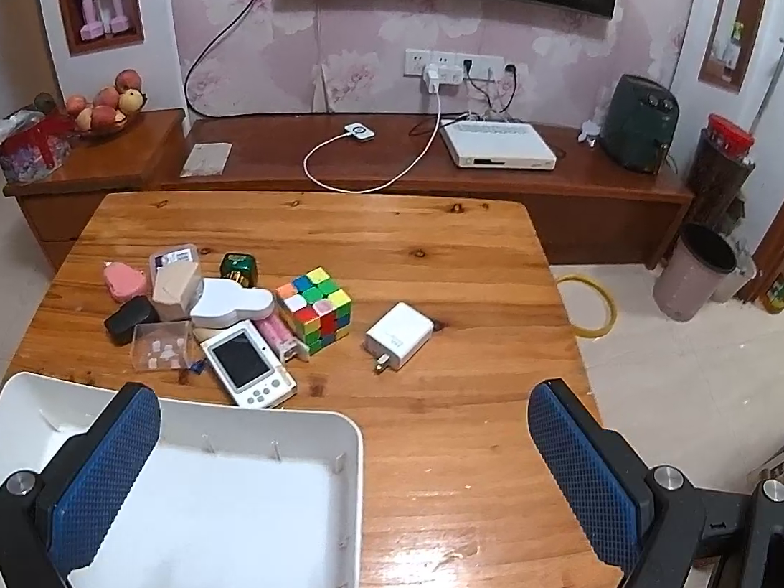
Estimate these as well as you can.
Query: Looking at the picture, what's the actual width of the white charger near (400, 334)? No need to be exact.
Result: about 62 mm
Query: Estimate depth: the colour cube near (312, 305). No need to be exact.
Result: about 412 mm
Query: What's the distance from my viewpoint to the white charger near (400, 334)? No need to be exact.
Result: about 423 mm
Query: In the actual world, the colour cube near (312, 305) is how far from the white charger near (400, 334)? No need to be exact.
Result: about 90 mm
